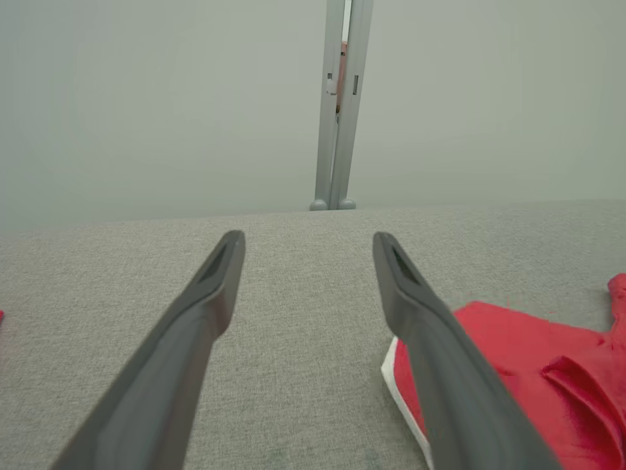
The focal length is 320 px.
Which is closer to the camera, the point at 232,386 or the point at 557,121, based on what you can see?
the point at 232,386

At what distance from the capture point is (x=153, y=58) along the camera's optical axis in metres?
0.512

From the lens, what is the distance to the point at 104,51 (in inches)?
19.37

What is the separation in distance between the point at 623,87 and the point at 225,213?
0.947 m

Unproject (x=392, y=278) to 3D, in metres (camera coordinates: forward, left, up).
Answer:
(0.088, -0.022, -0.012)

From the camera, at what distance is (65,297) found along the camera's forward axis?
24.8cm

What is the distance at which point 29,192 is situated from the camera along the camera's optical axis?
588 mm

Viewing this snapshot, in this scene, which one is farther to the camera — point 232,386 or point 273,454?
point 232,386

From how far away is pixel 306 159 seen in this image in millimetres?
664

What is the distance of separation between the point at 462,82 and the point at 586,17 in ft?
0.912

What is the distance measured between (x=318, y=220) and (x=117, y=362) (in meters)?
0.252

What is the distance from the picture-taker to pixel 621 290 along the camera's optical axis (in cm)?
27.8

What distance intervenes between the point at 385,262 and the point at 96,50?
0.629 m

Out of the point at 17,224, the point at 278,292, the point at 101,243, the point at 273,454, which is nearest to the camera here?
the point at 273,454

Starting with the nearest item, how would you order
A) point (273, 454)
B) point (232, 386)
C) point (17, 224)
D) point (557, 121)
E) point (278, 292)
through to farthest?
point (273, 454) → point (232, 386) → point (278, 292) → point (17, 224) → point (557, 121)

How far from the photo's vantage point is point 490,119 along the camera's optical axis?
2.282 ft

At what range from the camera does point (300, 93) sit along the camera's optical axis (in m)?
0.590

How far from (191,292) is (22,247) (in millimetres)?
356

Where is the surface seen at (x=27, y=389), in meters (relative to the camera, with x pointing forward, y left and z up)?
(0.182, 0.173, -0.094)

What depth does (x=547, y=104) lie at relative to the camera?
0.701 meters

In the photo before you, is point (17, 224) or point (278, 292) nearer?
point (278, 292)

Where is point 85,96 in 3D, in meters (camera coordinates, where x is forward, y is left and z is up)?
(0.521, 0.395, 0.242)

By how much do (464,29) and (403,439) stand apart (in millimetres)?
685
